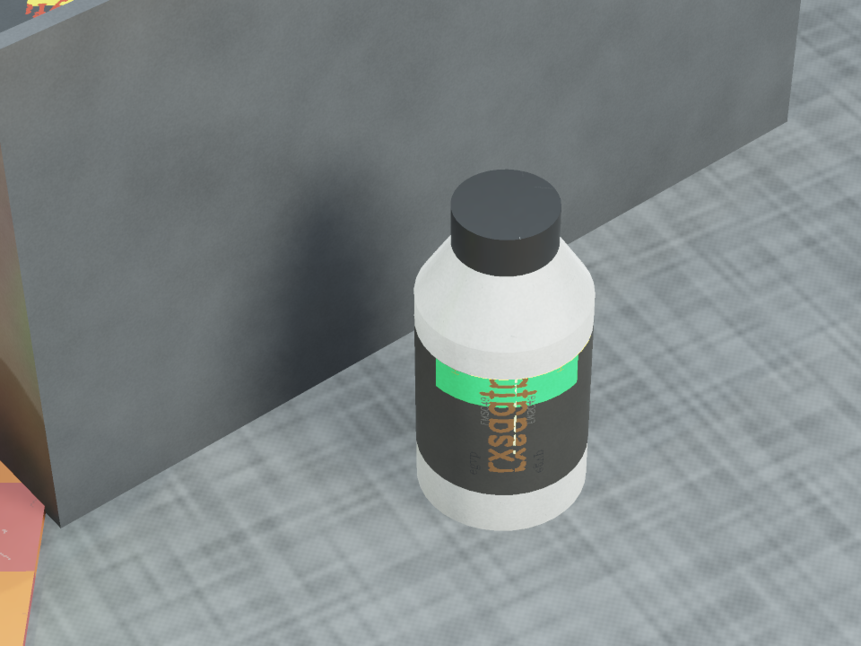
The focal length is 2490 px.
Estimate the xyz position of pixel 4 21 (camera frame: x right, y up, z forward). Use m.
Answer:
(-0.135, 0.096, 0.791)

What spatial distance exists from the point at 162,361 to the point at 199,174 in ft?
0.204

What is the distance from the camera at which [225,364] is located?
73.4cm

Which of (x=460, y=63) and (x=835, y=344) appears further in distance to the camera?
(x=835, y=344)

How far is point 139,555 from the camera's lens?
0.716 meters

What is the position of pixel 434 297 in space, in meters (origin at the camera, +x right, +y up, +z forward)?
(0.001, 0.007, 0.682)

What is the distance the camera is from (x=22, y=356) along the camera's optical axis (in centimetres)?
68.5

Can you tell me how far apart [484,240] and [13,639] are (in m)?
0.172

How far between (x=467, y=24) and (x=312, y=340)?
4.25 inches

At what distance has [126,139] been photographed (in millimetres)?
657

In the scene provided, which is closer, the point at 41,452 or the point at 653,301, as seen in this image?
the point at 41,452

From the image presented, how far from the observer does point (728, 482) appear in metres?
0.736

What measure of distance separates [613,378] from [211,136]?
0.535 ft

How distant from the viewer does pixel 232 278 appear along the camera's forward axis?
71.5 centimetres

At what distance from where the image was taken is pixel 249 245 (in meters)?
0.712

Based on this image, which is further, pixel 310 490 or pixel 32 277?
pixel 310 490

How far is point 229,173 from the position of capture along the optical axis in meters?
0.690

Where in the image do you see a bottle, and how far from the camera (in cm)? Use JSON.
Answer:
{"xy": [503, 358], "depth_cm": 67.6}
